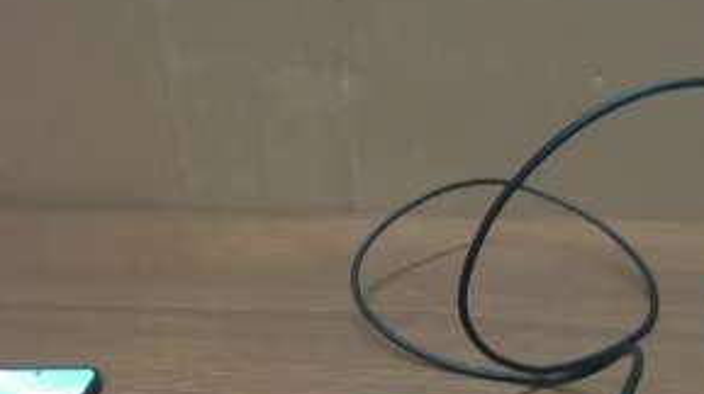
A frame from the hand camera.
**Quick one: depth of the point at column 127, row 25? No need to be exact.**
Maybe 65 cm.

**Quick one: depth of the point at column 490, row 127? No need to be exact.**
Maybe 61 cm.

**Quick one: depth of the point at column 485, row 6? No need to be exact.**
Maybe 58 cm.

